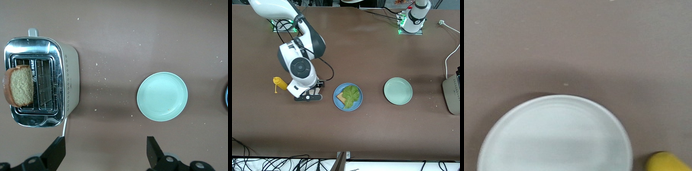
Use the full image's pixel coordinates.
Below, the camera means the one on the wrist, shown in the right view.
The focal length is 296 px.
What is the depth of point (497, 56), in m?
0.356
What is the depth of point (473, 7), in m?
0.338
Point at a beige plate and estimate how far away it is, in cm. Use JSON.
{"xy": [554, 163], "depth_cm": 39.8}
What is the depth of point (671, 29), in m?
0.375
